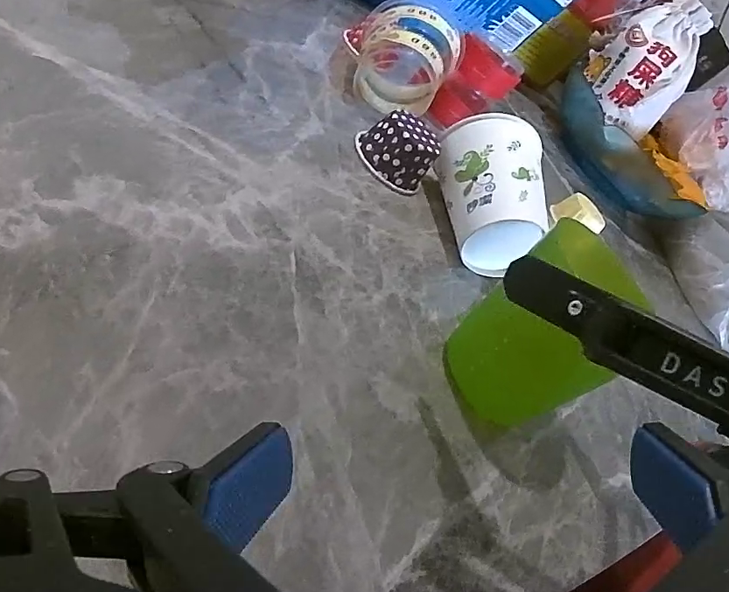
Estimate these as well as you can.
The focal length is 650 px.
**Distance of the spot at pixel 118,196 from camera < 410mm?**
yes

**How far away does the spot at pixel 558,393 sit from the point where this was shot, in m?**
roughly 0.279m

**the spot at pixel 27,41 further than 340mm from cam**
no

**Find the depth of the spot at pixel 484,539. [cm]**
roughly 24.8cm

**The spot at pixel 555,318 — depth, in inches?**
roughly 8.5in

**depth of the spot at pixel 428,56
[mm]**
roughly 400mm

